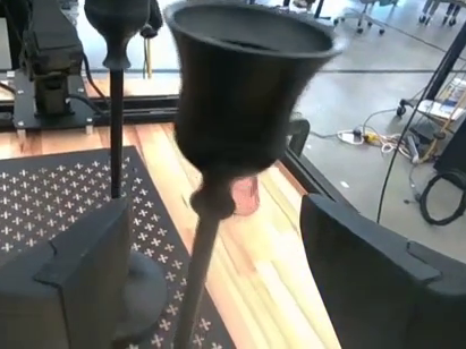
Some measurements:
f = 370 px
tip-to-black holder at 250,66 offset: right 0.2 cm, up 4.5 cm, back 2.3 cm
